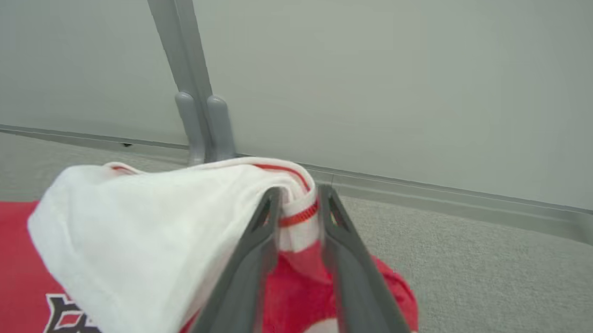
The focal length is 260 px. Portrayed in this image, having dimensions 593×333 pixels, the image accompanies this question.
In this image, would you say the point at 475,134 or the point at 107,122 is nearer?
the point at 475,134

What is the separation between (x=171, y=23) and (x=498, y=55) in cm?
50.8

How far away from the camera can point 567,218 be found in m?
0.63

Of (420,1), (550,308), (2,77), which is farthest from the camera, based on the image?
(2,77)

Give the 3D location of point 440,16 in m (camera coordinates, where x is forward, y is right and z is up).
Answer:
(0.366, 0.198, 0.206)

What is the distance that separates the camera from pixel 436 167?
1.891 feet

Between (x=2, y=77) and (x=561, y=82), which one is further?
(x=2, y=77)

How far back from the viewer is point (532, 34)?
0.36m

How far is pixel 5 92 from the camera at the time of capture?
57.3 cm

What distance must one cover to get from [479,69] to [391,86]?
0.13 metres

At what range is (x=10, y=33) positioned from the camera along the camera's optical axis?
1.516ft

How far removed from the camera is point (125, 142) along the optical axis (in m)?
0.65

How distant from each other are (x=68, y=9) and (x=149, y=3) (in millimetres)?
156

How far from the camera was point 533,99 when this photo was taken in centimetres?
43.4

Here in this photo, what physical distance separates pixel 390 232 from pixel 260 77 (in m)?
0.35

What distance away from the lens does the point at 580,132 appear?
1.525 feet

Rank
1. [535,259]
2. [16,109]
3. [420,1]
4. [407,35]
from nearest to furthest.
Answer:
[535,259]
[420,1]
[407,35]
[16,109]

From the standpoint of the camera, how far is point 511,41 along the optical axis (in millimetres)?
376

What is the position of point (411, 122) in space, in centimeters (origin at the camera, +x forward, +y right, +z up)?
(50.3, 21.5, 8.1)

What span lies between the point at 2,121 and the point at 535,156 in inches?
49.58

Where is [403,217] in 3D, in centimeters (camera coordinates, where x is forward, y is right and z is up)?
(25.5, 10.2, -4.9)

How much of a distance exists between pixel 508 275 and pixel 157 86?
0.60 meters

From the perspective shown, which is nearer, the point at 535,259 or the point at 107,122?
the point at 535,259
